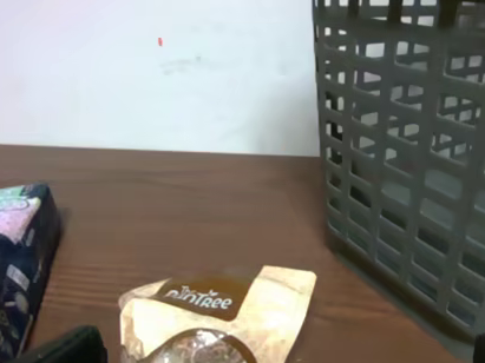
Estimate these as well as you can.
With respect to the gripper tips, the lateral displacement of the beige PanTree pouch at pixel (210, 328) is 0.052 m to the left.
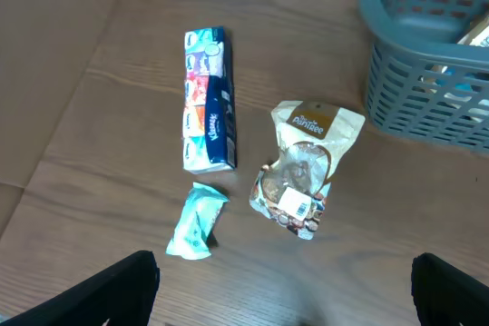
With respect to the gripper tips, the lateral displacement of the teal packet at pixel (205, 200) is 0.122 m to the left.
